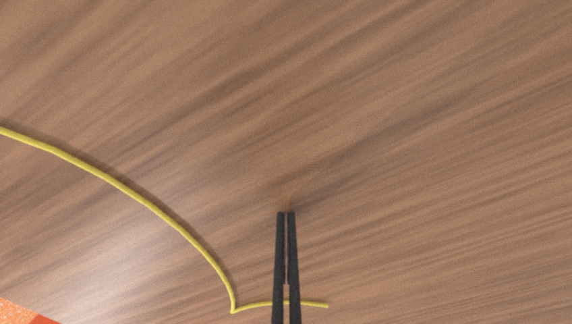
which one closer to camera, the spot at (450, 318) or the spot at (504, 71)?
The spot at (504, 71) is the nearer one.

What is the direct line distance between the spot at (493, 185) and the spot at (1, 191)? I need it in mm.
About 309 mm apart.

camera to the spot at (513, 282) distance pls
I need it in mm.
The camera is 183 mm from the spot at (513, 282).

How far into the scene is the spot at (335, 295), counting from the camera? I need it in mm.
Somewhere near 186 mm.

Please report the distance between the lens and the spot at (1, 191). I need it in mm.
About 120 mm from the camera.

